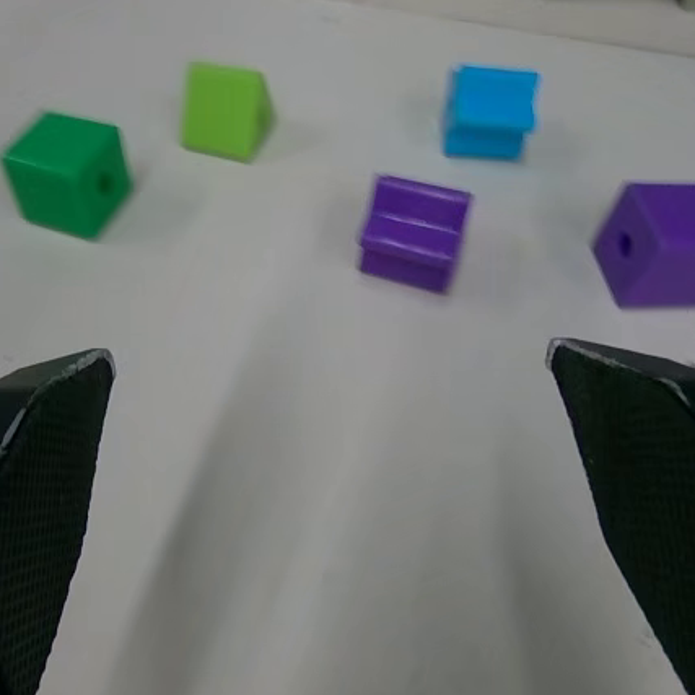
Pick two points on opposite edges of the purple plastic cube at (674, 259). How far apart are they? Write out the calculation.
Real span ≈ 3.7 cm
Edge pixels: (674, 184), (674, 305)
Span in the image = 305 - 184 = 121 px
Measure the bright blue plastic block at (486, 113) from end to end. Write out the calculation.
Real span ≈ 3.2 cm
Edge pixels: (447, 110), (535, 117)
Span in the image = √((535 - 447)² + (117 - 110)²) = 88 px
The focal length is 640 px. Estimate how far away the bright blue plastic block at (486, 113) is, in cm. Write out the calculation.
Depth = focal length · real span / span in the image = 640 · 3.2 / 88 = 23.3 cm
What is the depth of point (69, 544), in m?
0.08
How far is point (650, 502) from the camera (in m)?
0.08
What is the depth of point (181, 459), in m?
0.16
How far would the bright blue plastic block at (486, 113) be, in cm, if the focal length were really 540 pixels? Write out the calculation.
Depth = focal length · real span / span in the image = 540 · 3.2 / 88 = 19.6 cm
